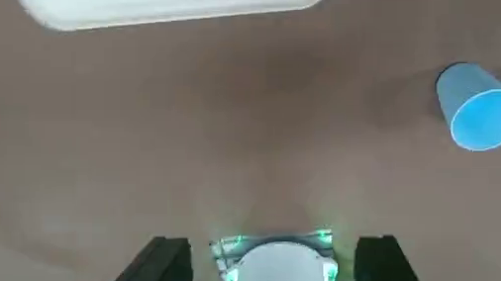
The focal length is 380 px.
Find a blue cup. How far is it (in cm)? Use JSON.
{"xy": [481, 107], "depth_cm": 43.7}
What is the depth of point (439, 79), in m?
0.452
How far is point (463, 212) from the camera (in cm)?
59.6
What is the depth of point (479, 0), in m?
0.404
